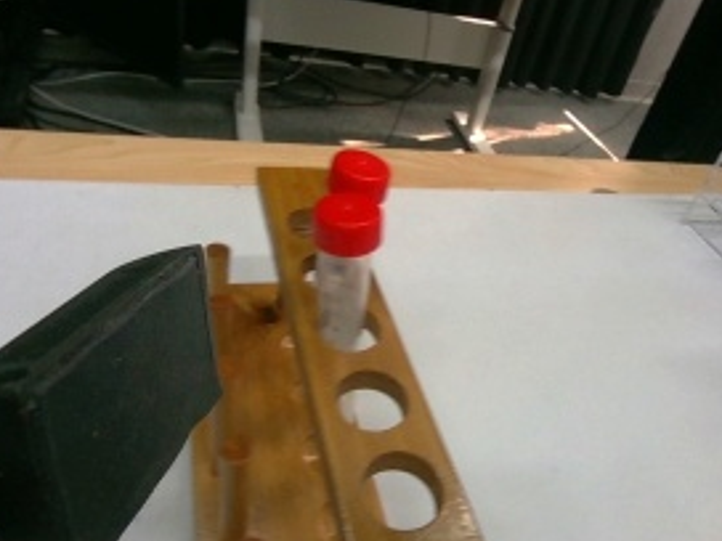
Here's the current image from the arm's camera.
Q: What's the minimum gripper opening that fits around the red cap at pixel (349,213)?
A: 1.9 centimeters
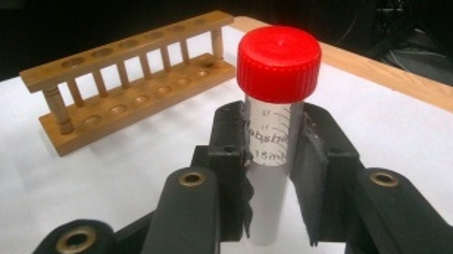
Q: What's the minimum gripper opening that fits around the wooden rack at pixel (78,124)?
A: 8.9 centimeters
